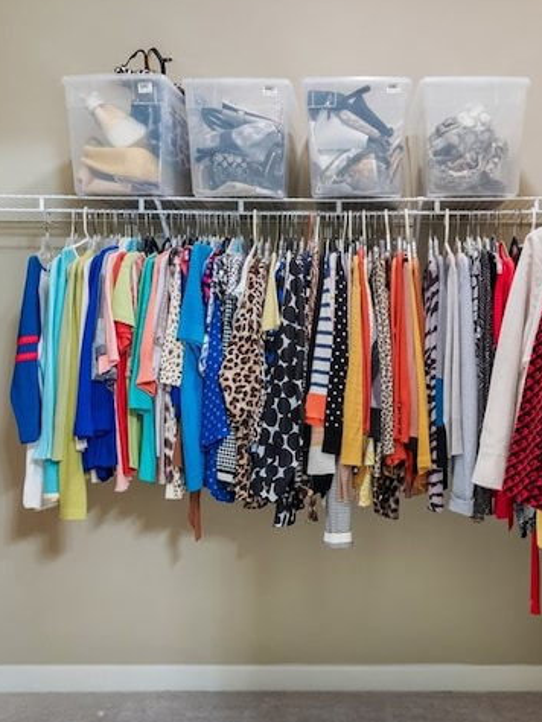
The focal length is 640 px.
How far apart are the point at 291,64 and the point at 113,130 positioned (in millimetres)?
769

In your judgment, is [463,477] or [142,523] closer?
[463,477]

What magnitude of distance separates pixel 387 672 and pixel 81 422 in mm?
1446

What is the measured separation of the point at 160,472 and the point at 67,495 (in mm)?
343

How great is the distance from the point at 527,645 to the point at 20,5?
3079 millimetres

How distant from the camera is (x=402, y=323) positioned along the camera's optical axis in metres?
1.93

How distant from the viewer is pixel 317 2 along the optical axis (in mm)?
2555

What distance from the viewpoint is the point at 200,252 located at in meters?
2.12

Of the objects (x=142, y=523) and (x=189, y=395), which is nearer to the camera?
(x=189, y=395)

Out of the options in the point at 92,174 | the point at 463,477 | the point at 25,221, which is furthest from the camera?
the point at 25,221

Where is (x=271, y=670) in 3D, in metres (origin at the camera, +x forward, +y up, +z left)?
(2.35, -1.20, 0.00)

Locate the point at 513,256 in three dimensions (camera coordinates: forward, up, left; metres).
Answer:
(1.99, 0.33, -0.77)

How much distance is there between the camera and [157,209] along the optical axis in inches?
91.3

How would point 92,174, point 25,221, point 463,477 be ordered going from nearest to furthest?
point 463,477 < point 92,174 < point 25,221

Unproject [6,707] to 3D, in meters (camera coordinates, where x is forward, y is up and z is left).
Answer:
(2.35, -1.28, 0.97)

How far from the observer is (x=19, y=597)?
252cm

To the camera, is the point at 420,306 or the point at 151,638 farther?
the point at 151,638

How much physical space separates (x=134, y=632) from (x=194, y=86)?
1.94 metres

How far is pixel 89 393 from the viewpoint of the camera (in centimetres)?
211

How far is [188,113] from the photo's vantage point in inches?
84.6

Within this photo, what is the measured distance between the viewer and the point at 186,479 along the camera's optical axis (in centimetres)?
202

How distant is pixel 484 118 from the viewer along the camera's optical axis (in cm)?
200

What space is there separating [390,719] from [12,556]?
1561 mm
